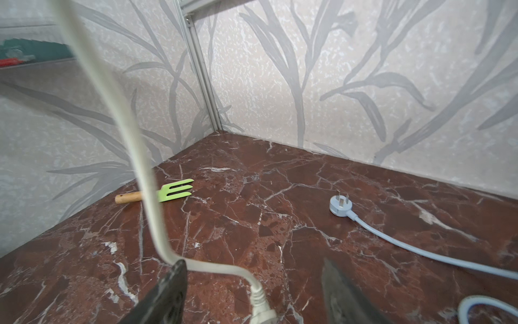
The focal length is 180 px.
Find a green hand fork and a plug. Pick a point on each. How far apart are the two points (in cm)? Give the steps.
Green hand fork: at (166, 192), depth ≈ 47.5 cm
Plug: at (340, 205), depth ≈ 32.2 cm
Offset across the image ≈ 38.2 cm
Depth offset = 47.5 - 32.2 = 15.3 cm
Straight-line distance = √(offset across the image² + depth offset²) = √(38.2² + 15.3²) = 41.2 cm
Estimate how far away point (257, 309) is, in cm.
23.4
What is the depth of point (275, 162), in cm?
49.9
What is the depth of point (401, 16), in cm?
30.9
